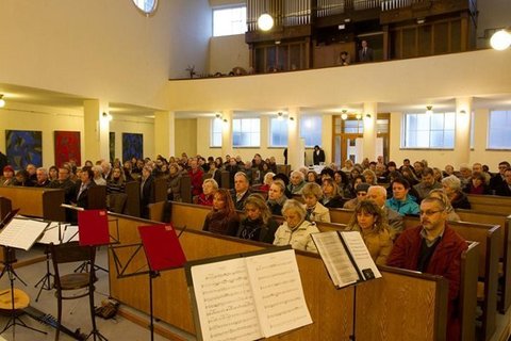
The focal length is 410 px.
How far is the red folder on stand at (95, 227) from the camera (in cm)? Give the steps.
Edge pixels: (93, 209), (93, 245)
Physical span ≈ 30.0 cm
Span in pixels = 245 - 209 = 36 px
Distance from the camera = focal length · physical span / span in pixels = 410 · 30.0 / 36 = 341.7 cm
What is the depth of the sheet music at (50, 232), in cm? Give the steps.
Edge pixels: (37, 242), (65, 224)
Physical span ≈ 29.1 cm
Span in pixels = √((65 - 37)² + (242 - 224)²) = 33 px
Distance from the camera = focal length · physical span / span in pixels = 410 · 29.1 / 33 = 361.5 cm
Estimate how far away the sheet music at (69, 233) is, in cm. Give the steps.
Edge pixels: (70, 225), (70, 242)
Physical span ≈ 15.1 cm
Span in pixels = 242 - 225 = 17 px
Distance from the camera = focal length · physical span / span in pixels = 410 · 15.1 / 17 = 364.2 cm
